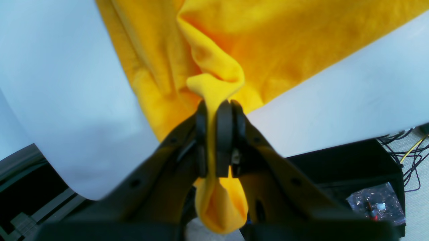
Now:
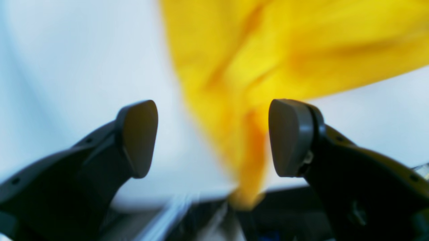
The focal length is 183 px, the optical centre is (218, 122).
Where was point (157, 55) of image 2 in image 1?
[97, 15]
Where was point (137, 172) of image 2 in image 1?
on the gripper
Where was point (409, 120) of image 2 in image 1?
[400, 75]
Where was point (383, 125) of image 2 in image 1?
[369, 83]
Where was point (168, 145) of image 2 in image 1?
[129, 127]
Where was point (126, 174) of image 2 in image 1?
on the gripper
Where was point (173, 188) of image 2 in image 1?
hidden
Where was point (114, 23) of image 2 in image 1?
out of view
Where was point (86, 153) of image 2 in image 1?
on the gripper
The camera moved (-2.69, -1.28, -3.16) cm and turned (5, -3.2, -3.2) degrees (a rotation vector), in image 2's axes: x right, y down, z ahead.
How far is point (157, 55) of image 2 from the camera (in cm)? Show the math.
Same point in image 1: (97, 15)
Lens distortion: small
With the camera's turn undone = (97, 15) rotated by (-5, 3.2, 3.2) degrees = (121, 33)
Shift in x = 121 - 157 = -36 px
Pixels from centre = 121 - 218 = -97 px
Depth = (focal length * move right - pixels from centre * move ahead) / shift = (183 * (-2.69) - (-97) * (-3.16)) / (-36) = (-492.27 - 306.52) / (-36) = -798.79 / (-36) = 22.2 cm
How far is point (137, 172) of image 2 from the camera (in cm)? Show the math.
Same point in image 1: it moves with the camera, so can't triangulate
Depth by eye ≈ 8.4 cm
